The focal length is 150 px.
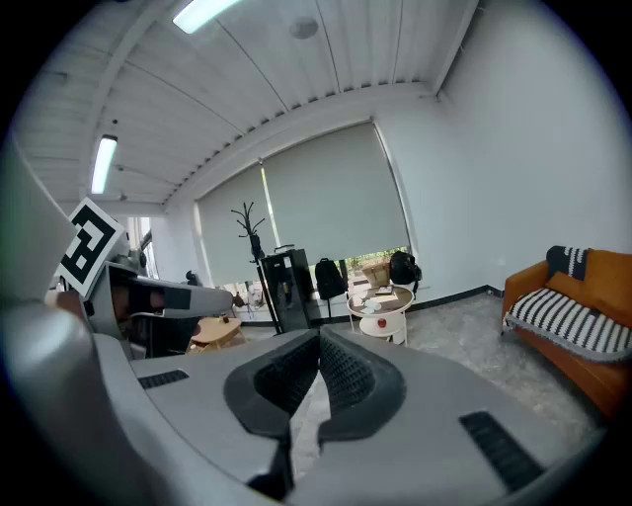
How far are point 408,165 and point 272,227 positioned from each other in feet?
7.07

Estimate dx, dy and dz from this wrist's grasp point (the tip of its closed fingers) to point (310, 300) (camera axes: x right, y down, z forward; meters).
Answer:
(-0.085, 0.536, 1.673)

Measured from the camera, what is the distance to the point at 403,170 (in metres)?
1.58

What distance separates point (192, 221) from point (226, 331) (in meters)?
2.67

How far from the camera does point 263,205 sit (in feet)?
7.75

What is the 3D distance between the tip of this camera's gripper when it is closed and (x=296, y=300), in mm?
1626

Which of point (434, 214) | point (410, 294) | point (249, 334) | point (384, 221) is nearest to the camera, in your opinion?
point (410, 294)

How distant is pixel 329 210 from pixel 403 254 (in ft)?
3.78

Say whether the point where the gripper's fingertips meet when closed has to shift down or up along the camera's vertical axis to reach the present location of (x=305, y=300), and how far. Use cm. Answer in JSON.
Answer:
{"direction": "down", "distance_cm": 49.1}

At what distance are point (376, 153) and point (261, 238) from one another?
2227 millimetres

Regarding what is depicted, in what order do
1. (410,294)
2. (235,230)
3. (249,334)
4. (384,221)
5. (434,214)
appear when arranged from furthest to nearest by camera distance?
(235,230)
(249,334)
(384,221)
(434,214)
(410,294)

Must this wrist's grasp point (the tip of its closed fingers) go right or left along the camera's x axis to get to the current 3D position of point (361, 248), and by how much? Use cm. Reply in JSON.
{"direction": "right", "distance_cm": 61.9}

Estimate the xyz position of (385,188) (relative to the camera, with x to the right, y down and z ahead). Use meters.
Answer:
(0.928, -0.888, 1.863)

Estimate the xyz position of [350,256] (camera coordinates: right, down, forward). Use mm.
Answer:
(454, 52, 2092)

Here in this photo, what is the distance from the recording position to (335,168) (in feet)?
6.57

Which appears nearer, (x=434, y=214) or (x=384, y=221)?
(x=434, y=214)

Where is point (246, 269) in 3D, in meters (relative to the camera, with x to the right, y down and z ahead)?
(-1.301, 0.299, 2.554)

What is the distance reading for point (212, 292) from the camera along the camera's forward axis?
0.14 m

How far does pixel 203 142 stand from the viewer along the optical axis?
1809mm

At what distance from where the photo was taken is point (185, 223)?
106.22 inches

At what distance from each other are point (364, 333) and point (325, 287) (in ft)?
2.59

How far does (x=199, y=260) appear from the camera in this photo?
8.960 feet

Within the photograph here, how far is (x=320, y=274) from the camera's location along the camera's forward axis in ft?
6.58

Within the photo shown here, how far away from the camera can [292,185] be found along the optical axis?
219.3 centimetres

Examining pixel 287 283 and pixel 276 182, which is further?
pixel 276 182

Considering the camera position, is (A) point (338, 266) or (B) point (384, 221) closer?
(B) point (384, 221)

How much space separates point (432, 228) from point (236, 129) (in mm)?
3196
